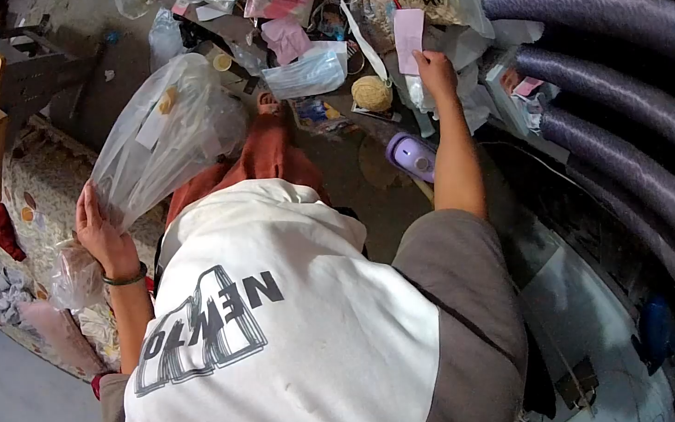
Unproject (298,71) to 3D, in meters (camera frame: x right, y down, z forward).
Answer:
(-0.080, -0.307, 0.572)

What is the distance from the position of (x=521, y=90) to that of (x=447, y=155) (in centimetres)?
30.1

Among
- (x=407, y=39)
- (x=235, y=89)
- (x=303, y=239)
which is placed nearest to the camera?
(x=303, y=239)

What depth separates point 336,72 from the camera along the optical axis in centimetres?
58.3

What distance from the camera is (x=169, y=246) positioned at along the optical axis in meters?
0.362

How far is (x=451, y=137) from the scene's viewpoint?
0.416 metres

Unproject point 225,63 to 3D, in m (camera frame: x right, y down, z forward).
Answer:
(-0.440, -0.609, 0.983)

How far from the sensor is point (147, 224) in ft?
2.985

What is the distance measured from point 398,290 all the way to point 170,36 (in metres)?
1.202

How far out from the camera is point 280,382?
0.155 metres

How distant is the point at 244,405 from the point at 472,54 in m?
0.701

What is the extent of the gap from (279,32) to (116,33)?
3.269 ft

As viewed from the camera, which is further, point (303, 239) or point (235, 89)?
point (235, 89)

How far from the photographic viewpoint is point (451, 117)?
418 mm

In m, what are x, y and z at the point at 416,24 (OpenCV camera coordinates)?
(0.165, -0.352, 0.447)

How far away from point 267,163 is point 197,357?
36.8 centimetres

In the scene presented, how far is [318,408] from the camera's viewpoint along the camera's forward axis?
0.480 feet

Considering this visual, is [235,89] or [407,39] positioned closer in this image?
[407,39]

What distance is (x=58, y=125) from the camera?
2.678ft

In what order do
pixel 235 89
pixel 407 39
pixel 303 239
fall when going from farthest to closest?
1. pixel 235 89
2. pixel 407 39
3. pixel 303 239

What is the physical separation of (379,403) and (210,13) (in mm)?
687

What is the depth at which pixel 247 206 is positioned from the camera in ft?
1.158
